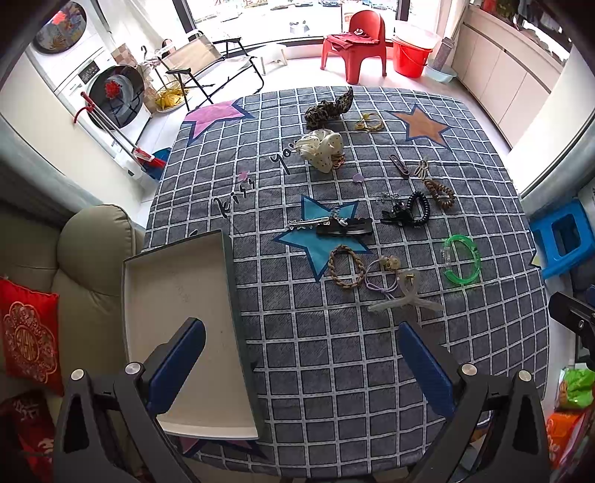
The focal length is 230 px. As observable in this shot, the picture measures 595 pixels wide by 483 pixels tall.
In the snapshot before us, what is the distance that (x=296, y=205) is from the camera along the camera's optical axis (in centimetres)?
34.9

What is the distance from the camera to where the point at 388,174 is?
35.4 cm

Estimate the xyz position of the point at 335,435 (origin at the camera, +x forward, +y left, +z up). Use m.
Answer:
(0.239, -0.049, -0.248)

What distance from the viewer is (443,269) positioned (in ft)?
0.967

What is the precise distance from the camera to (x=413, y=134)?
381 mm

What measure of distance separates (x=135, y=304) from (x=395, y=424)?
45.5 cm

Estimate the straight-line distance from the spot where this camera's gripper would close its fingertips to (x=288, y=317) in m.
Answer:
0.176

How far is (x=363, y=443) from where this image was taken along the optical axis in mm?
229

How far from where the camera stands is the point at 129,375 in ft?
0.194

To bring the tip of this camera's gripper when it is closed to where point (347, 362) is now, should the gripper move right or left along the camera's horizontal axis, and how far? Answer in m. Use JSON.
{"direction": "right", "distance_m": 0.062}

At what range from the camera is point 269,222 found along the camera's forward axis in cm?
34.6

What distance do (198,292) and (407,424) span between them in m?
0.365

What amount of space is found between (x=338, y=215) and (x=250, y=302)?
181 millimetres

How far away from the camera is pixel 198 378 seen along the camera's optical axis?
278 mm

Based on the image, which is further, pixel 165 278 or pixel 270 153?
pixel 270 153

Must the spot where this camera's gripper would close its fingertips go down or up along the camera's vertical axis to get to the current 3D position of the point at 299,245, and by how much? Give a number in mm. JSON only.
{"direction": "up", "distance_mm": 46}

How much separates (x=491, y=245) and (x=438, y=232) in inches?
4.63

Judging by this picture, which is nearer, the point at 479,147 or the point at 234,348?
the point at 234,348

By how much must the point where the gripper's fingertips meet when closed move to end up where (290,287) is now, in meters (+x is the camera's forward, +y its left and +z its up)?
(0.182, 0.012, -0.011)

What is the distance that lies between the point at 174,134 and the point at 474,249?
1.738 metres

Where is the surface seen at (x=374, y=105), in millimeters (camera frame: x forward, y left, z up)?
(423, -168, 337)

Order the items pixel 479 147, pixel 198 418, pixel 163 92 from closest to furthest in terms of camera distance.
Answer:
pixel 198 418, pixel 479 147, pixel 163 92

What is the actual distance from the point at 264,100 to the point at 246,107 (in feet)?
0.155

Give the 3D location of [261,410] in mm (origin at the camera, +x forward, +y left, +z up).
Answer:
(256, 52, -213)

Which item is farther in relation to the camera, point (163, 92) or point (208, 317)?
point (163, 92)

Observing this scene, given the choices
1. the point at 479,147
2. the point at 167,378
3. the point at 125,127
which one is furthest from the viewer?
the point at 125,127

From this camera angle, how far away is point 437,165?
1.159 feet
